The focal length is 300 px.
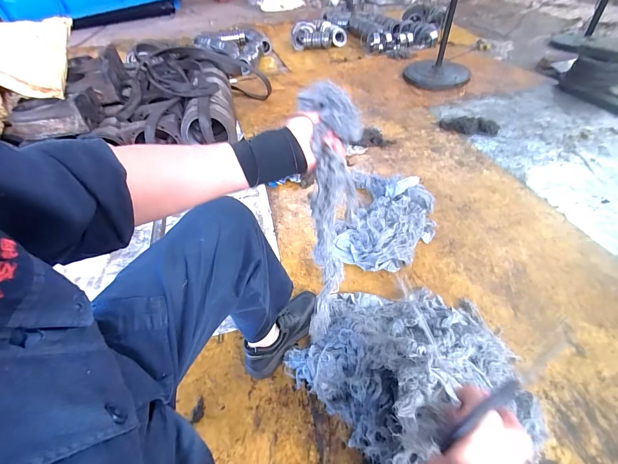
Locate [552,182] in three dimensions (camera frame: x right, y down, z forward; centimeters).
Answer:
(93.5, -18.8, 116.8)

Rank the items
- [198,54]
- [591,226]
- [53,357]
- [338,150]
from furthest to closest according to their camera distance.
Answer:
[198,54]
[591,226]
[338,150]
[53,357]

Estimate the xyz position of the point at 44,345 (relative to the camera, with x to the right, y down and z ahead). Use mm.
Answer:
(-199, 85, 230)

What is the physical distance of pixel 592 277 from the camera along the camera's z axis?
89.8 centimetres

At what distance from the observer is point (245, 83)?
6.561 ft

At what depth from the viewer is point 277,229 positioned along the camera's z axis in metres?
1.15

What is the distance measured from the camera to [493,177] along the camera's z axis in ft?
4.01

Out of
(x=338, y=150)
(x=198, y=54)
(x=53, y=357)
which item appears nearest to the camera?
(x=53, y=357)

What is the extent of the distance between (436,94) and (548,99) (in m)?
0.55

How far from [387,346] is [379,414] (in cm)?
16.0

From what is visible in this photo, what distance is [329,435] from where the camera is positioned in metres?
0.68

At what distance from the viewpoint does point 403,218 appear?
103.0 centimetres

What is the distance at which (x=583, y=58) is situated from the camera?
5.258 ft

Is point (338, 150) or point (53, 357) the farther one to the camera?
point (338, 150)

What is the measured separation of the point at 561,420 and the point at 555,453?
7.7cm

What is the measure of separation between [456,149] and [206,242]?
128.3cm

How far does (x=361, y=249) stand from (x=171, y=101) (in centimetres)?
106.9

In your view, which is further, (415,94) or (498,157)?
(415,94)

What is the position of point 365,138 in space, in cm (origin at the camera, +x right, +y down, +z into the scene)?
(27.8, -45.8, 149.7)

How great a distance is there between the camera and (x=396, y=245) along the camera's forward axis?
979mm

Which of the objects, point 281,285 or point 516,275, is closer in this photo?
point 281,285

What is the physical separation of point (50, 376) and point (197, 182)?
8.84 inches

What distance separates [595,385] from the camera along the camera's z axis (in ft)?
2.37
